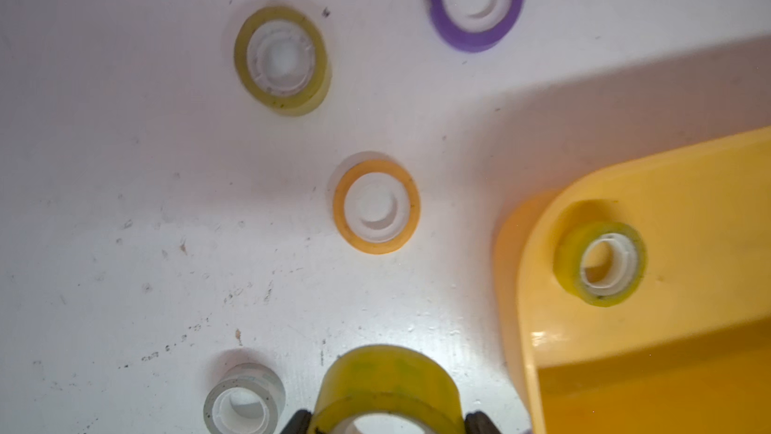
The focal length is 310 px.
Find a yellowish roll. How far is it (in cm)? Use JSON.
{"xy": [281, 60], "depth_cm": 18.3}
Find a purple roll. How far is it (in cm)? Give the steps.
Position in the image: (471, 39)
Endpoints: (430, 14), (519, 14)
Apparent size = 519 - 430 = 89 px
Real size ≈ 5.1 cm
Distance = focal length × real size / apparent size = 310 × 5.1 / 89 = 17.8 cm
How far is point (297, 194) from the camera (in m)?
0.196
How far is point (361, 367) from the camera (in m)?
0.087
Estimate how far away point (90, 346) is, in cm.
20.5
